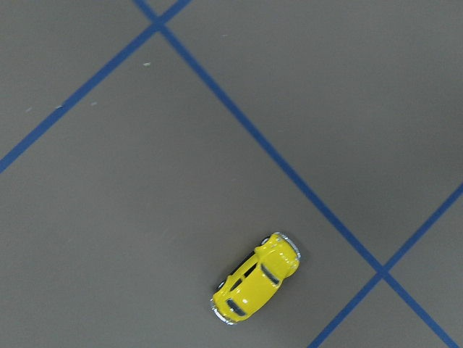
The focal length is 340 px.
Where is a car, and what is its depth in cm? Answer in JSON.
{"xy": [257, 277], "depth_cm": 36.2}
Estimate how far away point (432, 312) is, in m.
0.430
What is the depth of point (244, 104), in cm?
38.9
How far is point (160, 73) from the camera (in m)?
0.375
